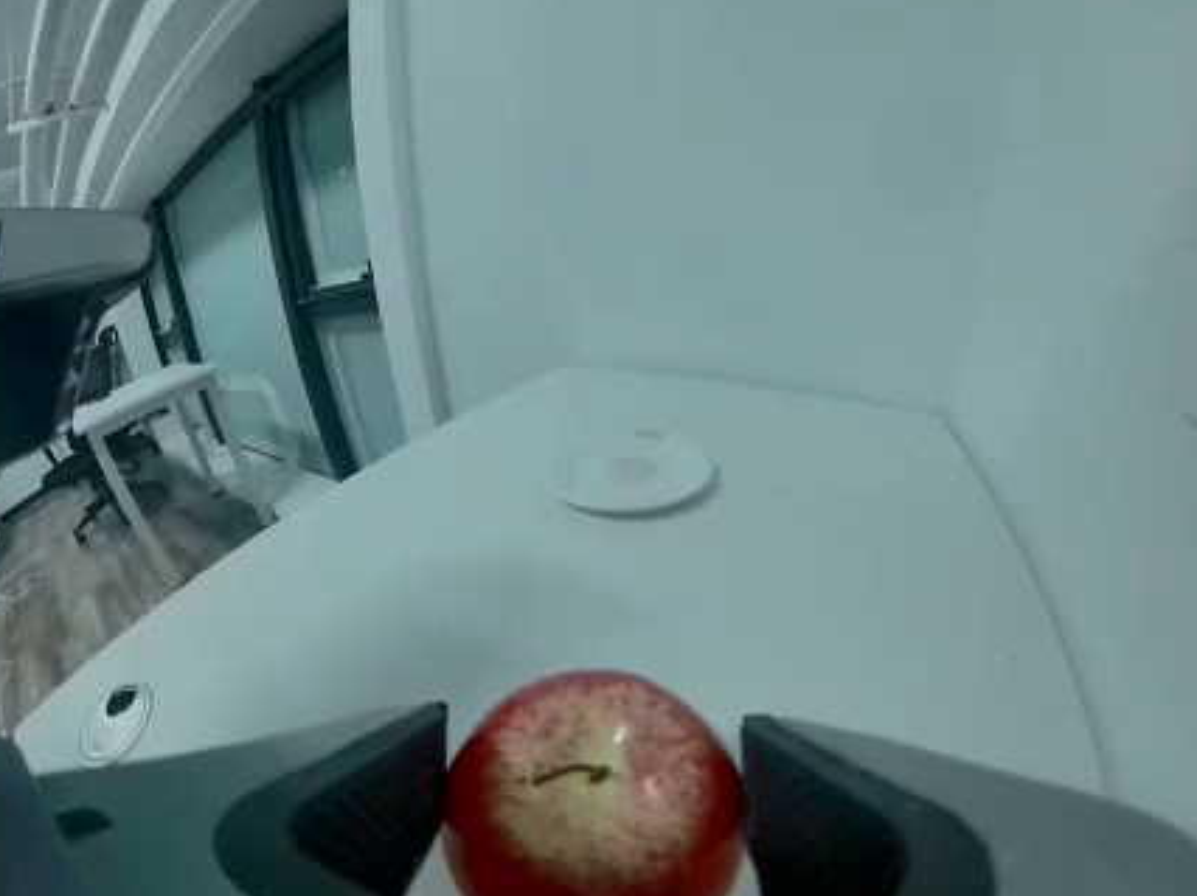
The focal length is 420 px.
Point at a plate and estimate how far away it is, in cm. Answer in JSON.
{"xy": [636, 476], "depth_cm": 36.8}
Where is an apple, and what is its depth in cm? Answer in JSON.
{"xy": [599, 815], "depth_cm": 7.1}
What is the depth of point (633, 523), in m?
0.317
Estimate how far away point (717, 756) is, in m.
0.084
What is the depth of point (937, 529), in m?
0.288
